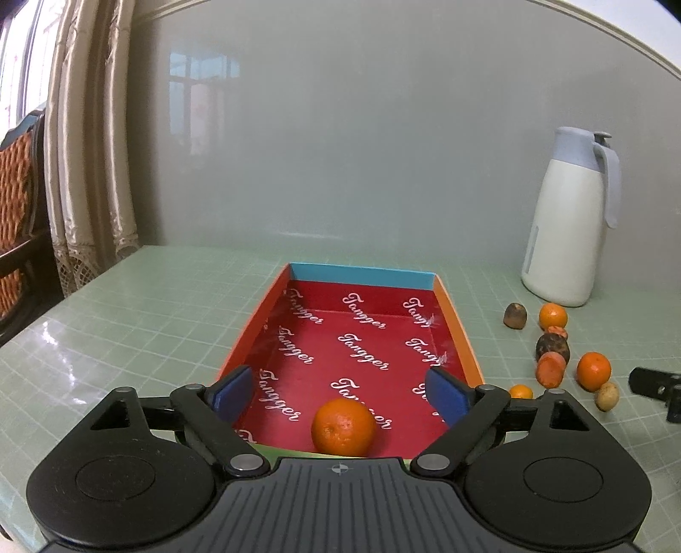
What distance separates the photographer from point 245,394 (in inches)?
4.66

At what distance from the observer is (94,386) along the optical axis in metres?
0.224

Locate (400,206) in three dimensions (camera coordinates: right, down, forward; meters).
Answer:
(0.103, -0.148, 0.523)

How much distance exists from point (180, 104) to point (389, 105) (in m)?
0.408

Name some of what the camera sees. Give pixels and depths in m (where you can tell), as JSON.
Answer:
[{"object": "small orange fruit", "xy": [519, 390]}, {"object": "green table", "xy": [140, 306], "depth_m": 0.361}]

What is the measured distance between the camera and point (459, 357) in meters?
0.241

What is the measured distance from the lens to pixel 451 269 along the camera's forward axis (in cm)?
51.4

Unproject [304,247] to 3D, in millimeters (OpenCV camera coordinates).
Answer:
(-66, -85, 584)

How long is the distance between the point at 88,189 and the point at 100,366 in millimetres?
470

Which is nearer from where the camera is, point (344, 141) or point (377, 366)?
point (377, 366)

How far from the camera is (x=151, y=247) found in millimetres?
568

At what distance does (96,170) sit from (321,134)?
48.6 centimetres

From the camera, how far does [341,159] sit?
50.5 centimetres

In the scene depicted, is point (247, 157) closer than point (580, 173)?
No

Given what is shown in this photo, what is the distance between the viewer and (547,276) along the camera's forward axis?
1.330 ft

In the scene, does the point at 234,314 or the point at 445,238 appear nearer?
the point at 234,314

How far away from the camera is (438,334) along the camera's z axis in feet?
1.023

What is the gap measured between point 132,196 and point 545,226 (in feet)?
2.696
